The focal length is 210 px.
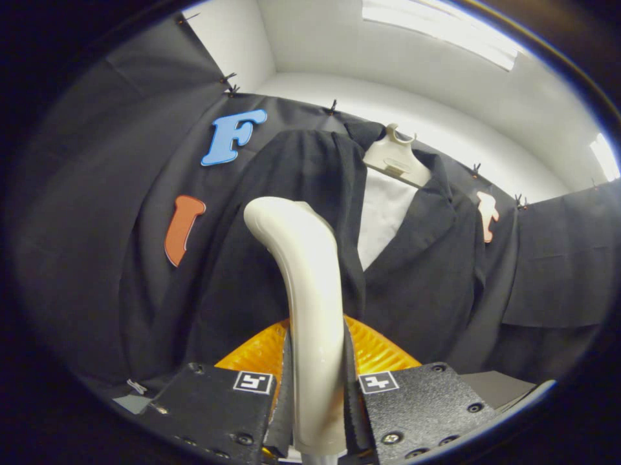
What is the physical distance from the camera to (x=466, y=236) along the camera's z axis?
0.830 ft

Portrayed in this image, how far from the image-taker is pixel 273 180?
0.793ft

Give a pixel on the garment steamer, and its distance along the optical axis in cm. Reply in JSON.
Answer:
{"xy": [309, 310], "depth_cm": 11.0}

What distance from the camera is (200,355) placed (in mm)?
170

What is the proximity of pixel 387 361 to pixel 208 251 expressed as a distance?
0.674 feet

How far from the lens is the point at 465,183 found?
787mm

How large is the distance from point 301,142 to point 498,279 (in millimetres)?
1079

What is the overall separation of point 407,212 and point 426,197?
4.6 cm

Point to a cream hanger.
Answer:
(396,159)

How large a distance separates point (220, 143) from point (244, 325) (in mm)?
881

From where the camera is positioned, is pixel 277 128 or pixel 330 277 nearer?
pixel 330 277

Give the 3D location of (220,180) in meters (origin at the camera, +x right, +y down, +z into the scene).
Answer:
(-0.355, -0.238, 0.765)

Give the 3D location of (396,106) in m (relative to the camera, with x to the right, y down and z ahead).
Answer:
(0.514, -0.899, 1.004)

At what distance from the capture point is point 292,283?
121mm

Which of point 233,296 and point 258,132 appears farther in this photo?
point 258,132

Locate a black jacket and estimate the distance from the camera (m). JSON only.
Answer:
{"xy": [307, 168], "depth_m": 0.248}

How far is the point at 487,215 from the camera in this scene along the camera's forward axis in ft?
2.41

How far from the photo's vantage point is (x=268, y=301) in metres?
0.20

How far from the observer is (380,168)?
0.28 meters

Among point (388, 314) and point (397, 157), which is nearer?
point (388, 314)
